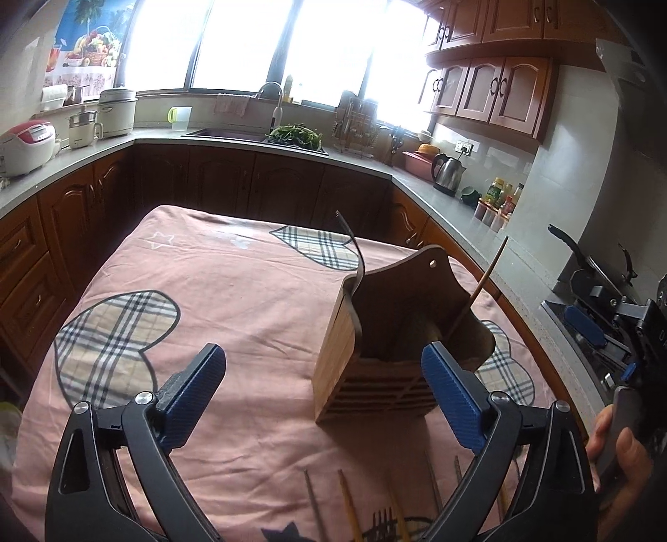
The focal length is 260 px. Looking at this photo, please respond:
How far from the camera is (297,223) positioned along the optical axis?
141.3cm

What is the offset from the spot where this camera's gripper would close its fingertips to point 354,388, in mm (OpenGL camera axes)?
(28, -61, -67)

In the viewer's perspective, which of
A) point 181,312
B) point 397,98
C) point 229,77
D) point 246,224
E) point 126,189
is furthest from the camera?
point 397,98

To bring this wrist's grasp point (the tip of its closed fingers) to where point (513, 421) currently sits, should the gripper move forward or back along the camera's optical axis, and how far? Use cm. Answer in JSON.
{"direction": "back", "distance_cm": 7.9}

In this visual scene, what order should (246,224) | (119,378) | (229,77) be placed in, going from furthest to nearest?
(229,77), (246,224), (119,378)

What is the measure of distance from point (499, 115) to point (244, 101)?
1521 millimetres

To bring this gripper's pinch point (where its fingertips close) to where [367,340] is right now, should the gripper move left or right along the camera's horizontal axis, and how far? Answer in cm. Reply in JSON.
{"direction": "right", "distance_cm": 4.3}

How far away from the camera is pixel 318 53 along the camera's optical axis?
4.617 ft

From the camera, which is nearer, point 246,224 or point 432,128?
point 246,224

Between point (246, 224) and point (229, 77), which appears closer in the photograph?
point (246, 224)

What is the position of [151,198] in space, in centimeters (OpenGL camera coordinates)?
(-96.6, 42.8, -118.9)

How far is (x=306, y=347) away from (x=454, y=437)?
22.7 cm

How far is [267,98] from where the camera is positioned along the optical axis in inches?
55.37

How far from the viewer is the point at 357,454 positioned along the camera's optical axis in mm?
212

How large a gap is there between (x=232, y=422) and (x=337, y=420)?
109mm

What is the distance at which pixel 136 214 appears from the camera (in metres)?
1.22

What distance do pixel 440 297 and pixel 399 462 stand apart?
181mm

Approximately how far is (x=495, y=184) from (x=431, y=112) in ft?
2.20

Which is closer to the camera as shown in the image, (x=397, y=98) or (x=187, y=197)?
(x=187, y=197)

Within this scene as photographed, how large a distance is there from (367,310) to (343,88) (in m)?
1.99

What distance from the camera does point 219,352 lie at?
0.11 m

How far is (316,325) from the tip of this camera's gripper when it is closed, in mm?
221

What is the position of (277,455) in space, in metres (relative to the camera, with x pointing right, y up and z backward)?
(-0.041, -0.171, -0.195)

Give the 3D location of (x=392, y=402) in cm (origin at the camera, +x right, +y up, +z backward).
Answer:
(7.1, -12.8, -22.5)

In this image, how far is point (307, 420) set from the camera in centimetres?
23.6

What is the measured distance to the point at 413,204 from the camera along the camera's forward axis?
1059mm

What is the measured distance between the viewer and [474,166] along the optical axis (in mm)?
1335
